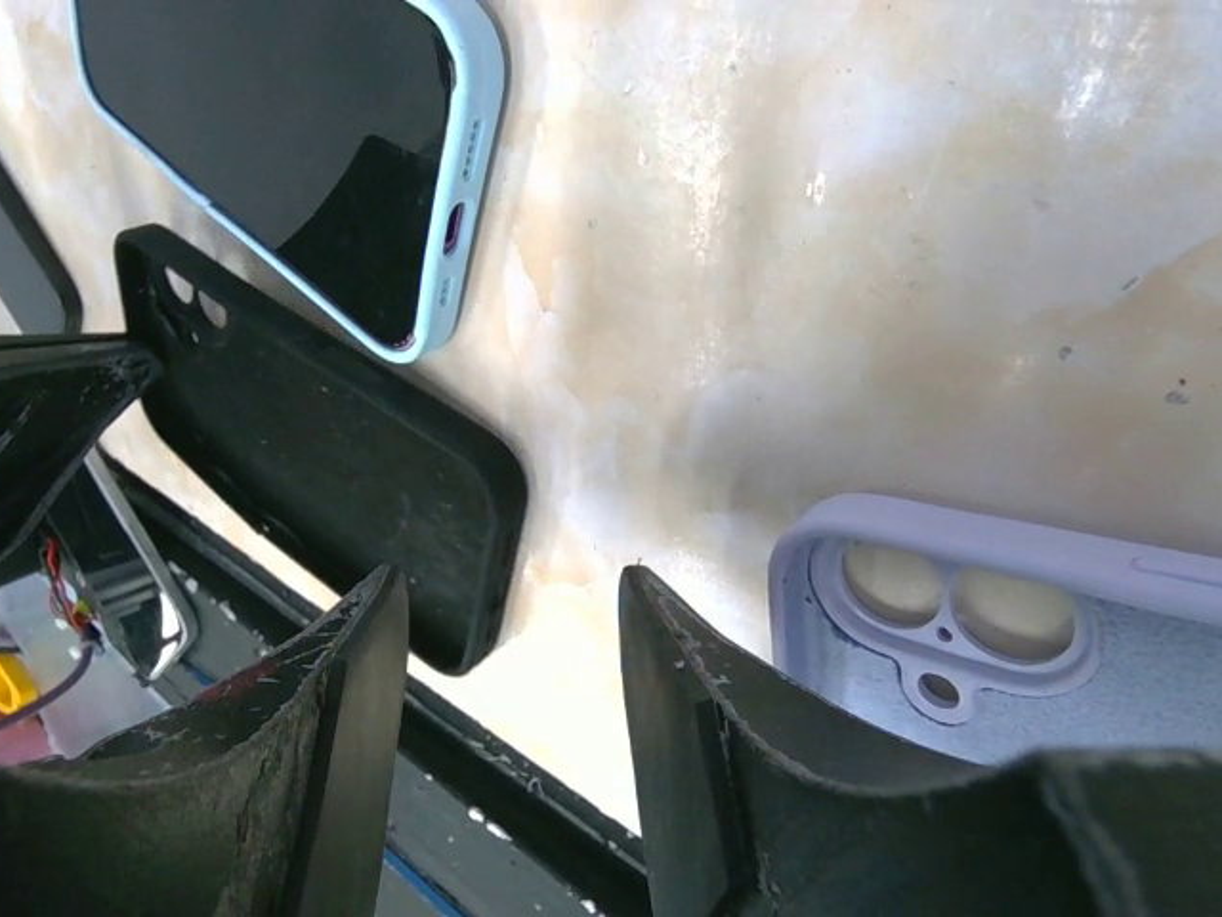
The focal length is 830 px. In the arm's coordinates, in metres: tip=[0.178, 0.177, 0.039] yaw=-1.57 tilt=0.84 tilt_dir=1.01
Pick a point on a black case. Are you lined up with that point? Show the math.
Black case: pixel (371, 478)
Spot straight below the gripper: (618, 517)
Offset right in the picture ~ -0.076 m
Offset up in the picture ~ -0.016 m, ignoring height (the point only appears above the landing spot because of the viewpoint)
Picture right, in the arm's axes = (cos(yaw), sin(yaw)) = (cos(-1.57), sin(-1.57)) = (0.001, -1.000)
Picture up, in the arm's axes = (-sin(yaw), cos(yaw)) = (1.000, 0.001)
Move = offset right * picture right + offset up * picture up = -0.076 * (0.001, -1.000) + (-0.016) * (1.000, 0.001) = (-0.016, 0.076) m
Target = tip + move = (0.178, 0.177) + (-0.016, 0.076) = (0.162, 0.253) m
Length of the move = sqrt((-0.016)**2 + 0.076**2) = 0.078 m
Lined up (within 0.02 m)? 0.078 >= 0.02, so no
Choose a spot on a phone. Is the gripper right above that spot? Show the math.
Phone: pixel (308, 109)
Spot straight below the gripper: (618, 517)
Offset right in the picture ~ -0.074 m
Offset up in the picture ~ 0.074 m
Picture right, in the arm's axes = (cos(yaw), sin(yaw)) = (cos(-1.57), sin(-1.57)) = (0.001, -1.000)
Picture up, in the arm's axes = (-sin(yaw), cos(yaw)) = (1.000, 0.001)
Move = offset right * picture right + offset up * picture up = -0.074 * (0.001, -1.000) + 0.074 * (1.000, 0.001) = (0.074, 0.074) m
Target = tip + move = (0.178, 0.177) + (0.074, 0.074) = (0.252, 0.251) m
Length of the move = sqrt(0.074**2 + 0.074**2) = 0.105 m
Lined up (within 0.02 m)? 0.105 >= 0.02, so no
